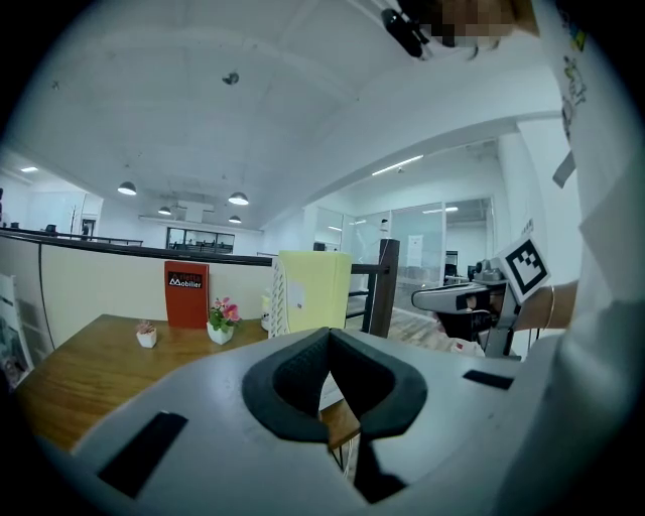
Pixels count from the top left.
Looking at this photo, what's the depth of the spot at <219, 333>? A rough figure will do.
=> 0.4 metres
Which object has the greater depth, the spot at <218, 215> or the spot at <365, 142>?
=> The spot at <218, 215>
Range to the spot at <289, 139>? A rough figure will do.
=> 2.6 metres
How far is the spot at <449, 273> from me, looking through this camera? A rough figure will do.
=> 2.6 metres
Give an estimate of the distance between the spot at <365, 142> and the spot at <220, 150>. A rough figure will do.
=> 3.3 metres
